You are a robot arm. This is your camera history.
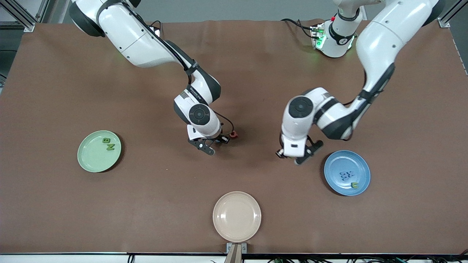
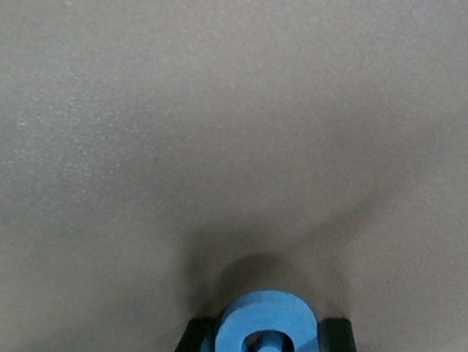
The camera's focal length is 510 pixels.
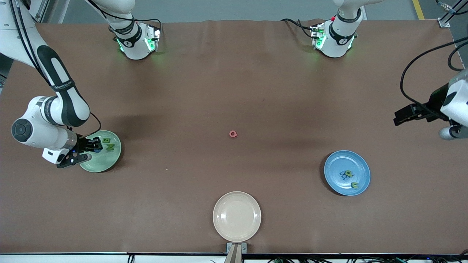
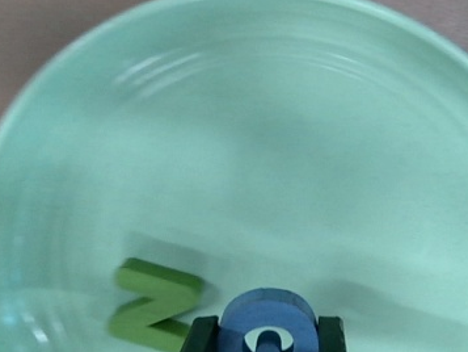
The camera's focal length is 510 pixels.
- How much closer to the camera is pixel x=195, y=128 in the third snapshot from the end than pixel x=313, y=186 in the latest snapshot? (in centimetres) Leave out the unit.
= 2.8
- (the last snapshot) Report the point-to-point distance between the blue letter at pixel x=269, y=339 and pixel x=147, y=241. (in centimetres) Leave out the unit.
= 6.3
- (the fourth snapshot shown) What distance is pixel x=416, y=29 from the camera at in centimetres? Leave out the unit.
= 13.1
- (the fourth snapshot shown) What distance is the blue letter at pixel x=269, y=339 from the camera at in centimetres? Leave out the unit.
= 14.8
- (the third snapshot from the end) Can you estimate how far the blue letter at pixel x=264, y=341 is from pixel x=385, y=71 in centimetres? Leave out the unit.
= 8.4
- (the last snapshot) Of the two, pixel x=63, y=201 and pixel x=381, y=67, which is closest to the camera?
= pixel x=381, y=67
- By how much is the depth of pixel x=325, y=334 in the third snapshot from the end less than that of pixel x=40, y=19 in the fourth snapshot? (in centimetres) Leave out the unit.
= 3.6
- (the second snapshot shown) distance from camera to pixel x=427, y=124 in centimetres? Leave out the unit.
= 13.3
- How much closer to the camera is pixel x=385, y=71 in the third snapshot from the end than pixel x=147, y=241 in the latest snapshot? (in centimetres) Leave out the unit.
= 5.8
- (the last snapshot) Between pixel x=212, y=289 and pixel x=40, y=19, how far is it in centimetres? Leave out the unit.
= 11.1
